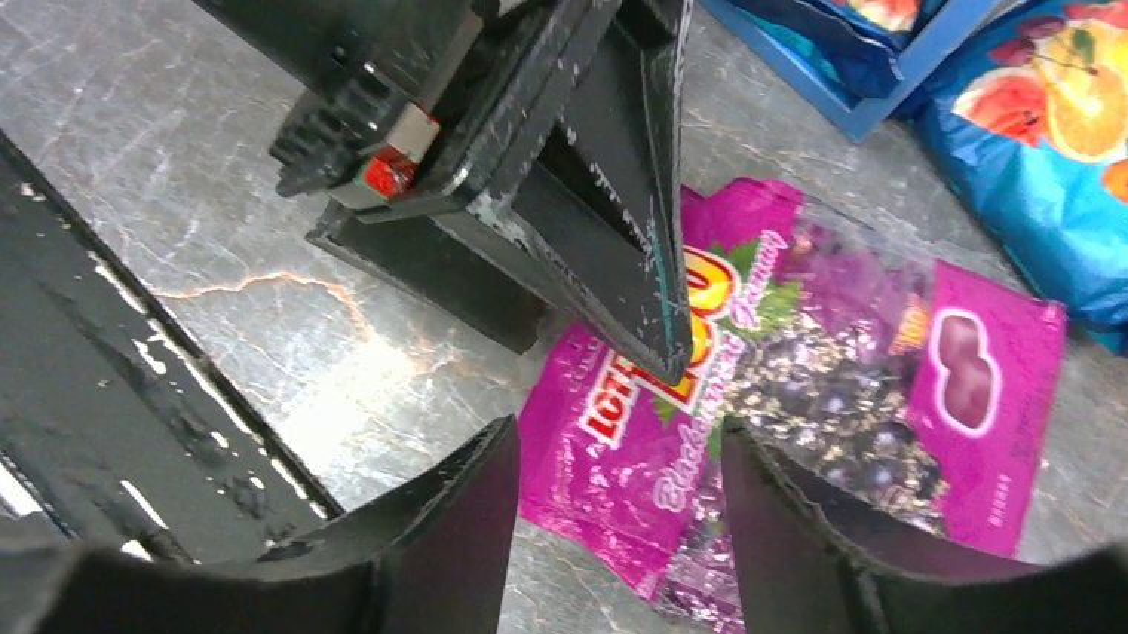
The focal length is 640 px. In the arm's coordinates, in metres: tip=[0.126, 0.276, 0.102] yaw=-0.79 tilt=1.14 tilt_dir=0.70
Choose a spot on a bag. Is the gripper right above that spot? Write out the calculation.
Bag: pixel (1085, 118)
Where the gripper would land: (596, 450)
Offset right in the picture ≈ 0.202 m
Offset up in the picture ≈ 0.142 m
Picture right, in the arm's axes = (cos(yaw), sin(yaw)) = (cos(-0.79), sin(-0.79)) = (0.704, -0.710)
Picture up, in the arm's axes = (-sin(yaw), cos(yaw)) = (0.710, 0.704)
Move = offset right × picture right + offset up × picture up = 0.202 × (0.704, -0.710) + 0.142 × (0.710, 0.704) = (0.243, -0.043) m
Target = tip + move = (0.126, 0.276) + (0.243, -0.043) = (0.369, 0.233) m
Distance to move = √(0.243² + (-0.043)²) = 0.247 m
Lined up (within 0.02 m)? 0.247 ≥ 0.02, so no
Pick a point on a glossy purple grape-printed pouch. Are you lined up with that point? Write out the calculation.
Glossy purple grape-printed pouch: pixel (876, 355)
Where the gripper would land: (596, 450)
Offset right in the picture ≈ 0.085 m
Offset up in the picture ≈ 0.029 m
Picture right, in the arm's axes = (cos(yaw), sin(yaw)) = (cos(-0.79), sin(-0.79)) = (0.704, -0.710)
Picture up, in the arm's axes = (-sin(yaw), cos(yaw)) = (0.710, 0.704)
Move = offset right × picture right + offset up × picture up = 0.085 × (0.704, -0.710) + 0.029 × (0.710, 0.704) = (0.080, -0.040) m
Target = tip + move = (0.126, 0.276) + (0.080, -0.040) = (0.206, 0.236) m
Distance to move = √(0.080² + (-0.040)²) = 0.089 m
Lined up (within 0.02 m)? 0.089 ≥ 0.02, so no
